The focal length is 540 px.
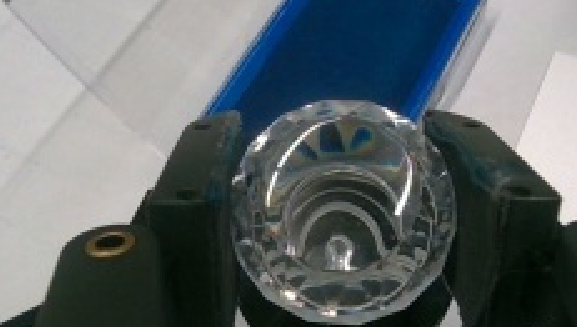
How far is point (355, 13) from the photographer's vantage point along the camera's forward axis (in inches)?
9.98

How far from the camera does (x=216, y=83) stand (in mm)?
264

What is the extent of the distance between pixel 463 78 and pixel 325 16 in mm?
69

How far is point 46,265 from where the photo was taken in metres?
0.228

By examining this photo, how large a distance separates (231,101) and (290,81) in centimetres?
2.7

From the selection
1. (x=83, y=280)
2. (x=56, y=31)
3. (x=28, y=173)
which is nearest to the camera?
(x=83, y=280)

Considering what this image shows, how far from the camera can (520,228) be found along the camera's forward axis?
0.255 ft

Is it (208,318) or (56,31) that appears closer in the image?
(208,318)

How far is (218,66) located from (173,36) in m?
0.029

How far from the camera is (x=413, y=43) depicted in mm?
240

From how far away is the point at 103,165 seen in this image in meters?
0.250

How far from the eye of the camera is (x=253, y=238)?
0.297 feet

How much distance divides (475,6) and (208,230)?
20.8cm

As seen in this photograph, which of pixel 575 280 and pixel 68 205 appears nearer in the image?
pixel 575 280

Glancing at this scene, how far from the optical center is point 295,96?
23.5cm

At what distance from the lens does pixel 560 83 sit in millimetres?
235

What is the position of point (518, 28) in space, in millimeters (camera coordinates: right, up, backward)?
(108, 63, -254)

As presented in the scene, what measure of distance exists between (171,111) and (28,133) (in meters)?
0.072

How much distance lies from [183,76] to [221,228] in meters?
0.192

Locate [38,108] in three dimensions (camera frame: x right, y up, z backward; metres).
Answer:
(-0.123, 0.027, -0.273)

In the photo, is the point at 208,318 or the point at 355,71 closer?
the point at 208,318

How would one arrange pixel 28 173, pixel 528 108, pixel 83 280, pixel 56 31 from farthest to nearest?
1. pixel 28 173
2. pixel 528 108
3. pixel 56 31
4. pixel 83 280

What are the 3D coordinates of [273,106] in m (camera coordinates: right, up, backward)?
(-0.006, 0.024, -0.233)
